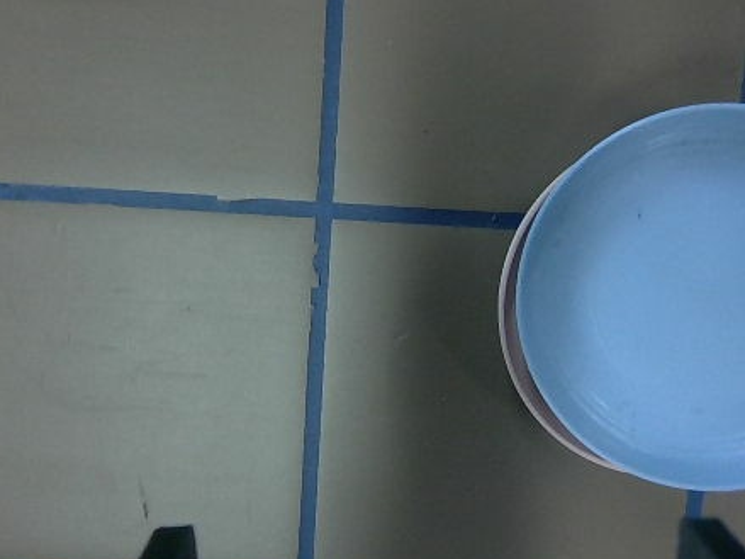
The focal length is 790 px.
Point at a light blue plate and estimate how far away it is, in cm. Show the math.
Location: (715, 271)
Edges: (712, 106), (712, 488)
Apparent size = 488 − 106 = 382 px
Physical size ≈ 21.4 cm
Depth = focal length × physical size ÷ apparent size = 790 × 21.4 ÷ 382 = 44.3 cm
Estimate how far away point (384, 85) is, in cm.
46.2
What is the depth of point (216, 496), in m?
0.500
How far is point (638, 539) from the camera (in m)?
0.500
